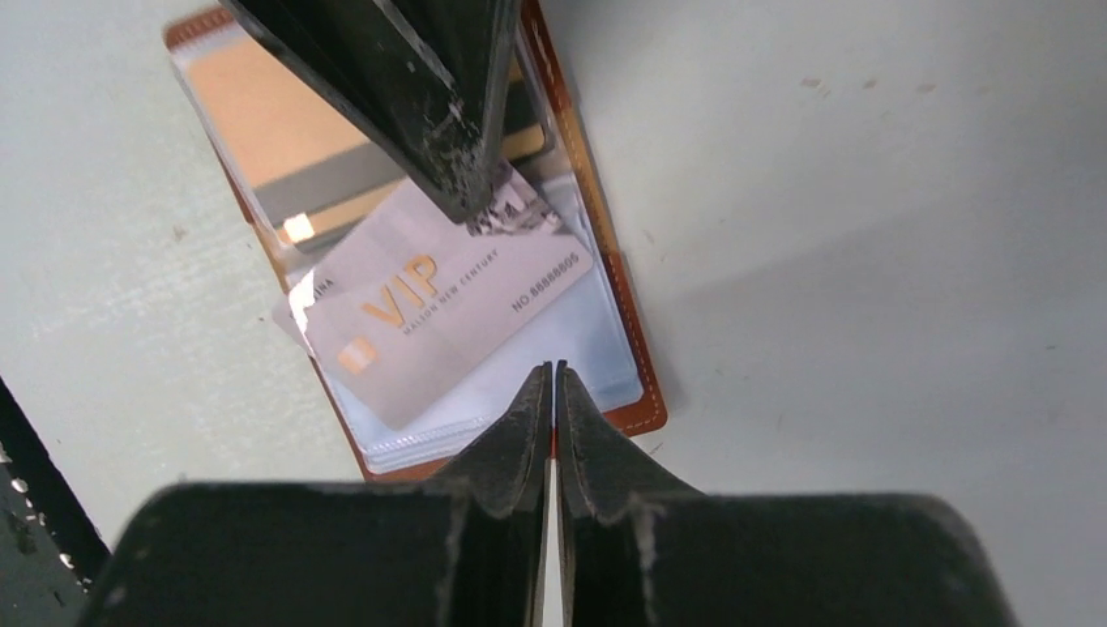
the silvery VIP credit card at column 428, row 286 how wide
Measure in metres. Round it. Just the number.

0.05

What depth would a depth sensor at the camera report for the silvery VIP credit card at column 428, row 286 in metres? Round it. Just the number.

0.17

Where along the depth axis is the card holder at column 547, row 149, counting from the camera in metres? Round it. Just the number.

0.16

